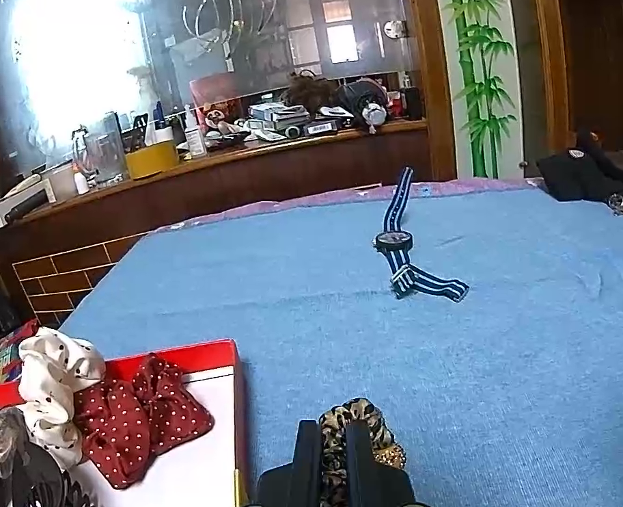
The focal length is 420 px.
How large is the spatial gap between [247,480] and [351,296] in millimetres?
201

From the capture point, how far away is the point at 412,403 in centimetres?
23.5

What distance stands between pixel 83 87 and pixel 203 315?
90.1cm

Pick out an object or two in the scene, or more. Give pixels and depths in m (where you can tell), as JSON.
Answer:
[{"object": "white dotted scrunchie", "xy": [54, 380], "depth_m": 0.195}, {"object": "red dotted scrunchie", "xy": [147, 414], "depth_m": 0.210}, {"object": "blue cloth", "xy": [542, 345], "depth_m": 0.258}, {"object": "leopard-print scrunchie", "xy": [372, 417]}, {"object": "blue striped watch", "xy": [396, 239], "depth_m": 0.442}, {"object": "red tray", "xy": [228, 356], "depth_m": 0.278}]

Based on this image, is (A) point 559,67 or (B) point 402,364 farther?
(A) point 559,67

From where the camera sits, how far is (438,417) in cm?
22.0

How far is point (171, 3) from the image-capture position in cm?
82.4

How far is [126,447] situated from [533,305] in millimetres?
310

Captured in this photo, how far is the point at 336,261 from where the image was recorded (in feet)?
1.434

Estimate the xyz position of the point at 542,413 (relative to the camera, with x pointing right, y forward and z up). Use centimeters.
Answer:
(13.4, 20.4, -8.8)

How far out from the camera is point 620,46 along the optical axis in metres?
3.295

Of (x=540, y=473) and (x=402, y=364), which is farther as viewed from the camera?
(x=402, y=364)

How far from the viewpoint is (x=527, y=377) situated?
234 millimetres

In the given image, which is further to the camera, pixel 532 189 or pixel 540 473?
pixel 532 189

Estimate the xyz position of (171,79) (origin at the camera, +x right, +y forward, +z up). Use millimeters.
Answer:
(-330, 899, 422)

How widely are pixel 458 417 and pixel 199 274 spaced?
33.8 centimetres

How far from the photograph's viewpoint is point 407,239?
1.435ft

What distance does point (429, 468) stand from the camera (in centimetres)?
18.8
